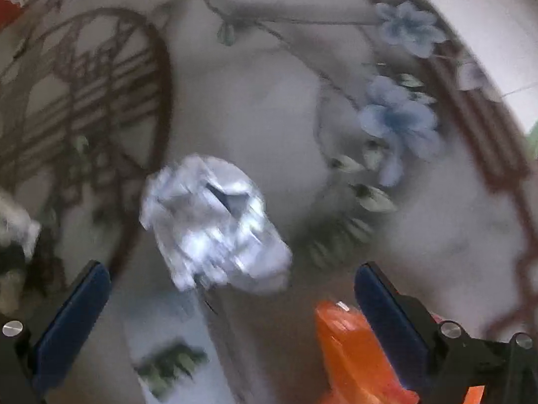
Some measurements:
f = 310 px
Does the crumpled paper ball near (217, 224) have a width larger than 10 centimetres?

No.

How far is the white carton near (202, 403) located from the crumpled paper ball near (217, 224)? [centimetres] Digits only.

8.6

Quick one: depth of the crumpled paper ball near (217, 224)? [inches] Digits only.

5.2

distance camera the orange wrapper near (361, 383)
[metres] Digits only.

0.099

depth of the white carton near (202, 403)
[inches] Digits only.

4.5

